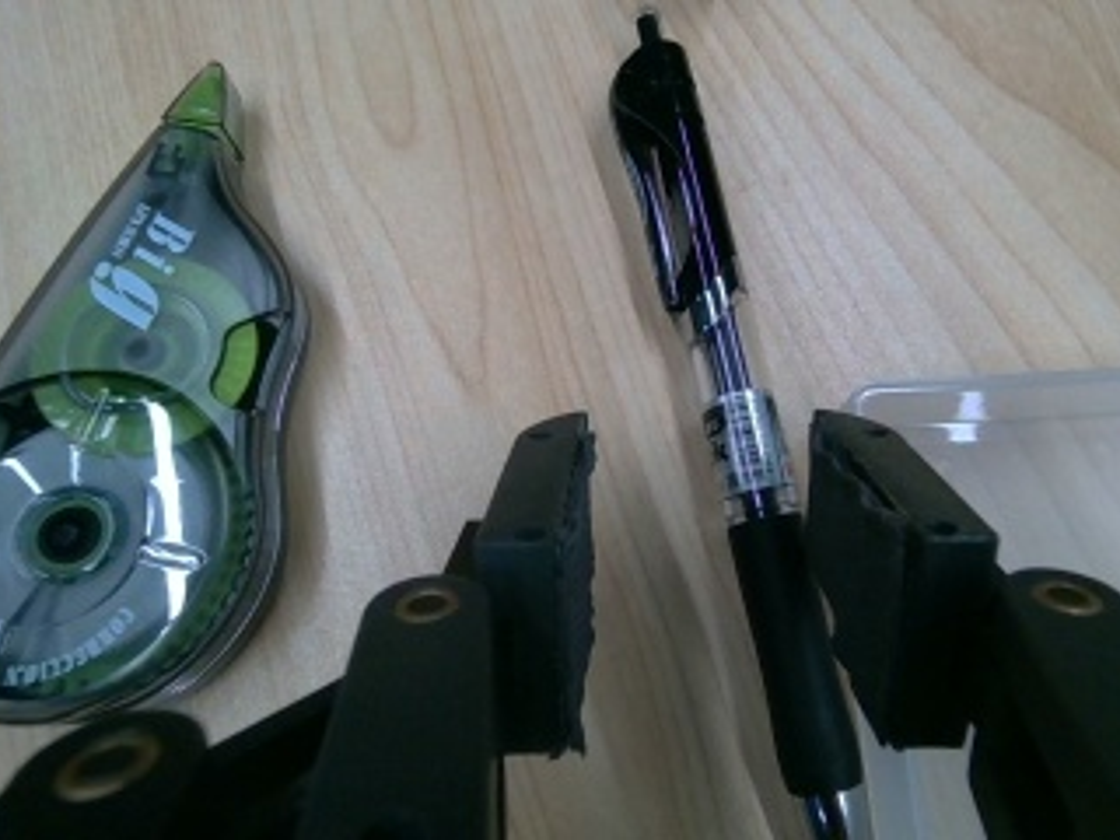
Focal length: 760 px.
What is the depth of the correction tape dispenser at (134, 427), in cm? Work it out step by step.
Actual size ≈ 4.8 cm
Edge pixels: (9, 335), (282, 537)
Size in pixels = √((282 − 9)² + (537 − 335)²) = 340 px
Depth = focal length × actual size / size in pixels = 760 × 4.8 / 340 = 10.7 cm
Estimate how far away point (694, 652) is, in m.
0.116
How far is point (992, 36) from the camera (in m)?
0.151
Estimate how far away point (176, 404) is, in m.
0.107
